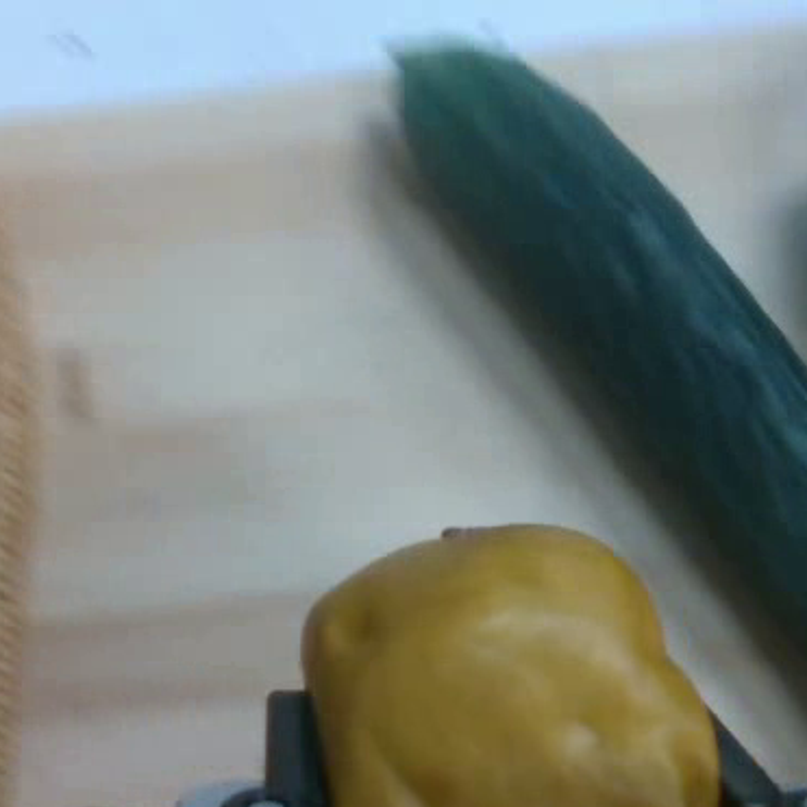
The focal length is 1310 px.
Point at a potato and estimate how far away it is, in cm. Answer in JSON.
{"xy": [516, 738], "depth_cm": 14.2}
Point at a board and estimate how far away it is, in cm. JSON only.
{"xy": [222, 436], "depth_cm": 32.1}
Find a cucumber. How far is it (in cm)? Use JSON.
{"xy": [701, 416], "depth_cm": 29.4}
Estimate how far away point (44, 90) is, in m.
0.35
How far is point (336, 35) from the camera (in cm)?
35.6
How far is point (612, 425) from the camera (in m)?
0.32
